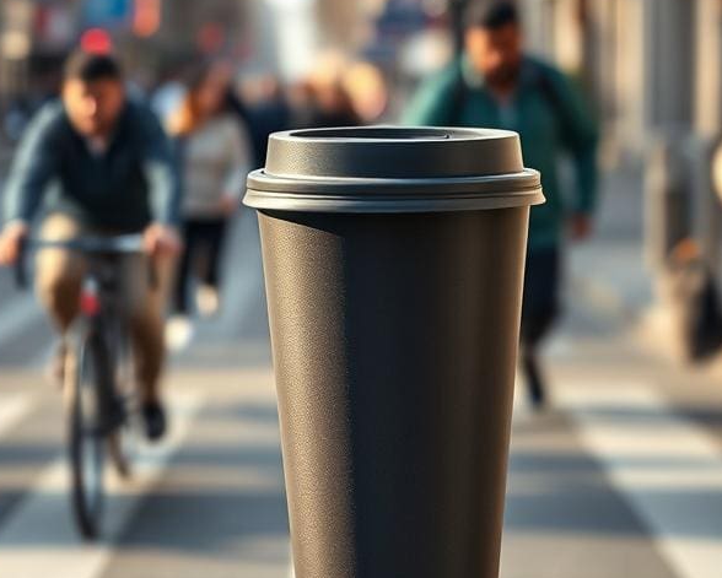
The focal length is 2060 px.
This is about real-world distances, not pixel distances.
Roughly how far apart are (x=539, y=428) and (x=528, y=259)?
0.78 m

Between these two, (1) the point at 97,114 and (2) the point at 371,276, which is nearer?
(2) the point at 371,276

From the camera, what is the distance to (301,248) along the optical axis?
404 centimetres

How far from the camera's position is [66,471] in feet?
27.2

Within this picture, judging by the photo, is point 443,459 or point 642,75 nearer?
point 443,459

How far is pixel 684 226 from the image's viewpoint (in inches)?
559

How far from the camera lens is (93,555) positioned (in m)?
6.72

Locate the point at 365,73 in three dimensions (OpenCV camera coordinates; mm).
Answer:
(69, -3461, 33019)

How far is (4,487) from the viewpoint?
795 cm

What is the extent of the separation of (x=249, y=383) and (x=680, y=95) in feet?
62.4

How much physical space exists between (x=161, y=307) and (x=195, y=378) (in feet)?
10.0

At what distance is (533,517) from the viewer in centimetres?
726

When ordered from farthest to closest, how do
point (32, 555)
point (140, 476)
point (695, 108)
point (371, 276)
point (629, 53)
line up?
point (629, 53) → point (695, 108) → point (140, 476) → point (32, 555) → point (371, 276)

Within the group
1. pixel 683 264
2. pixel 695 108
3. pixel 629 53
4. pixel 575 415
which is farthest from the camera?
pixel 629 53

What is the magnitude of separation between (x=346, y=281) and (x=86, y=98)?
370 centimetres

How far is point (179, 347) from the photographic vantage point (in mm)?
12731

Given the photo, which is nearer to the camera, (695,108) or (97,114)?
(97,114)

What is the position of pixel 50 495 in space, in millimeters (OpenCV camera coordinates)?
(-1177, 783, 7815)

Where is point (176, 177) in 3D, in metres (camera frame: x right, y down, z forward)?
(-0.69, -0.42, 7.68)

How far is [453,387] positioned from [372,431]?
18 cm

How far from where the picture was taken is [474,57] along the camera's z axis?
8862 mm

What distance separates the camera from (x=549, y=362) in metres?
11.7

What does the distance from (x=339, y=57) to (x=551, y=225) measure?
37.6 feet
